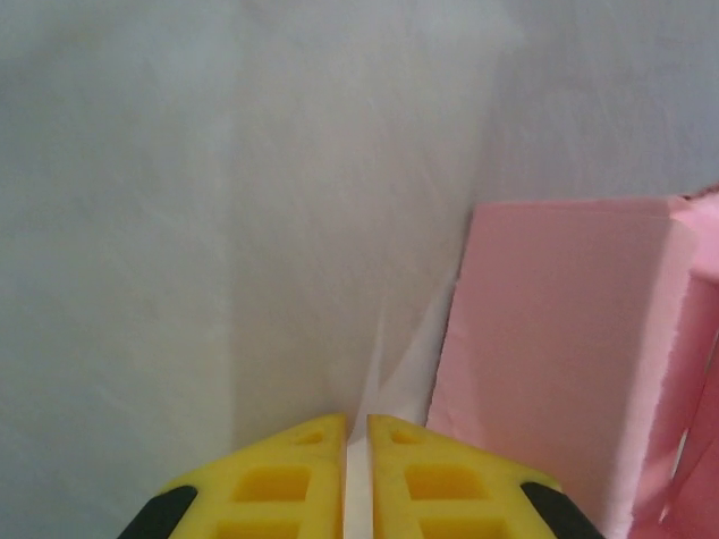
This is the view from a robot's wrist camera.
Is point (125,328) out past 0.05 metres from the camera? yes
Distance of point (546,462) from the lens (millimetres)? roughly 73 millimetres
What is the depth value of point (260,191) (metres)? roughly 0.074 metres
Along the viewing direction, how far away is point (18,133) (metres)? roughly 0.056 metres
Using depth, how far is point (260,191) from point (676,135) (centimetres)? roughly 12.9 centimetres
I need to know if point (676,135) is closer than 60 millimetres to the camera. no
